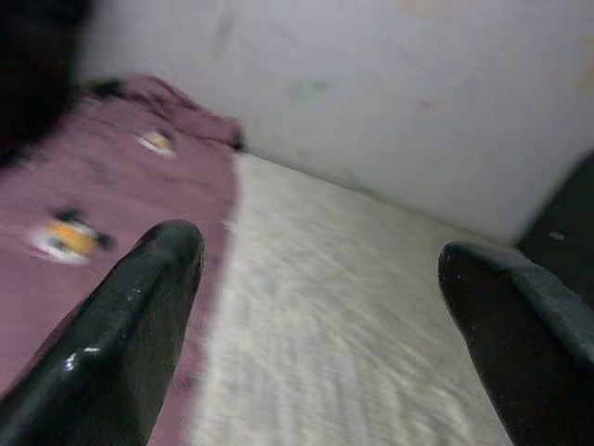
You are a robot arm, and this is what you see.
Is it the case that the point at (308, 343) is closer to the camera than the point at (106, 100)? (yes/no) yes
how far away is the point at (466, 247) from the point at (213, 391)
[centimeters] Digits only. 49
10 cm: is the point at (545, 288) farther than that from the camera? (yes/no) no
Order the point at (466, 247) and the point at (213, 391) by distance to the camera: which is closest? point at (466, 247)
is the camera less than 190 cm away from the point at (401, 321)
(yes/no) yes
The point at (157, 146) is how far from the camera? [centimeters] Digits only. 97
